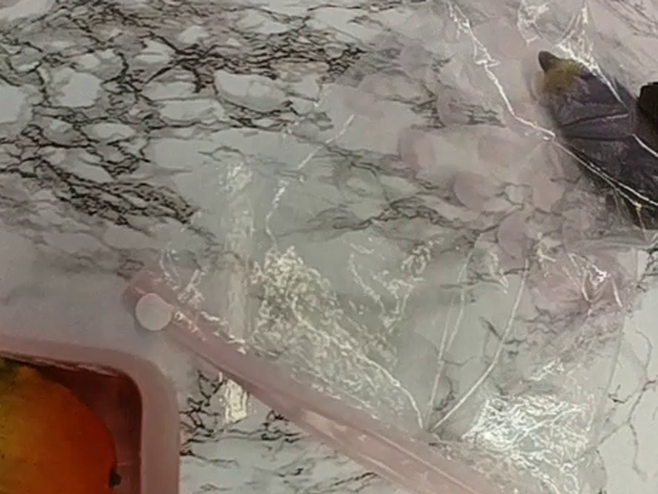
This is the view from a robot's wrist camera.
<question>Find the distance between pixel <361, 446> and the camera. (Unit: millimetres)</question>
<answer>218 millimetres.</answer>
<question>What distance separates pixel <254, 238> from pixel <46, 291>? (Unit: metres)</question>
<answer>0.101 metres.</answer>
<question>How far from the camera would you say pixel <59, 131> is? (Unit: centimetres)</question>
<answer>20.9 centimetres.</answer>
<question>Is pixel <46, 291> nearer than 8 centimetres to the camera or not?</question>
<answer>No.</answer>
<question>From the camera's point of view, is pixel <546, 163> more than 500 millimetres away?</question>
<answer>No.</answer>
